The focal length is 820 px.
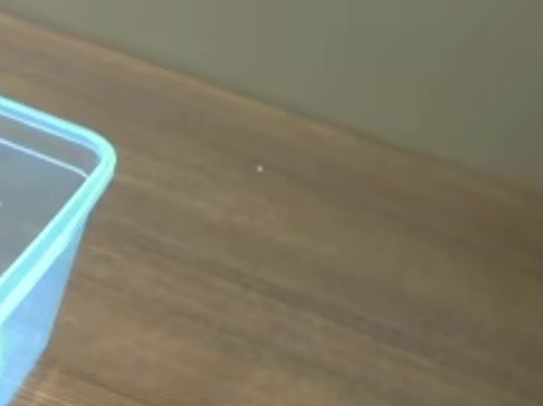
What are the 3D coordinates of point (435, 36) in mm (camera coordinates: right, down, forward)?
(122, -124, 598)

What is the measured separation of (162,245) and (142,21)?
0.827ft

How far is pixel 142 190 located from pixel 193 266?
0.07m

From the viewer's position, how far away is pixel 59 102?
0.54 metres

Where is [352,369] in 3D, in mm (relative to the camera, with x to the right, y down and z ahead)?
(39, 80, 407)

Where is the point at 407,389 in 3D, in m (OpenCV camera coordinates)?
(0.066, 0.089, 0.407)

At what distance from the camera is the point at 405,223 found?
544 millimetres

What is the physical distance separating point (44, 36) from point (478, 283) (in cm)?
36.9

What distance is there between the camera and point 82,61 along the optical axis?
0.61m

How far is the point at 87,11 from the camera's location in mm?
635

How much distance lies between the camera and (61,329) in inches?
14.65

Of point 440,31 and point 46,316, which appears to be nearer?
point 46,316

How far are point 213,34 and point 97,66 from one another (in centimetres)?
9.2

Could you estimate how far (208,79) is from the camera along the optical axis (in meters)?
0.65

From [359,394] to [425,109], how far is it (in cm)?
29.5

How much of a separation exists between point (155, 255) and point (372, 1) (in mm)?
271

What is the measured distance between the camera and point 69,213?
0.28m

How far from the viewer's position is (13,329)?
288 mm

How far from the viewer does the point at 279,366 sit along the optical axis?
394 millimetres
